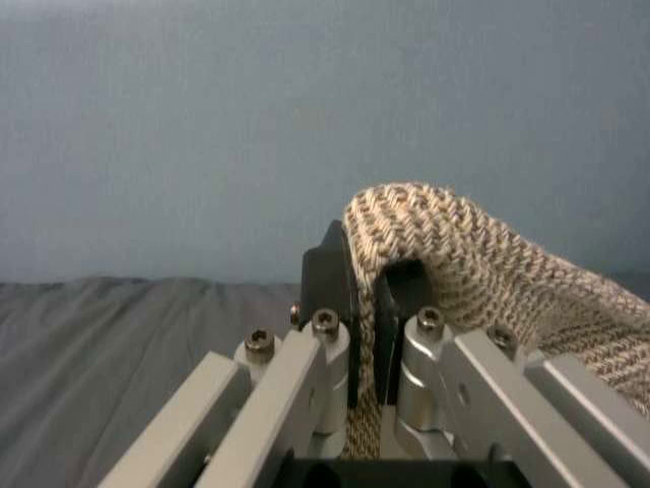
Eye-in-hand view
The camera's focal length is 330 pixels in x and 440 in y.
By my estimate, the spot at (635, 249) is 53.7 cm from the camera.
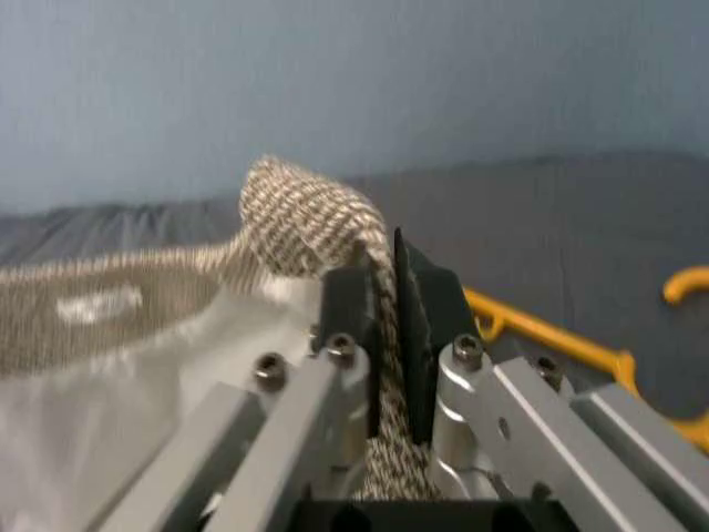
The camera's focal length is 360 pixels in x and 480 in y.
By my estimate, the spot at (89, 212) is 76.1 cm from the camera.
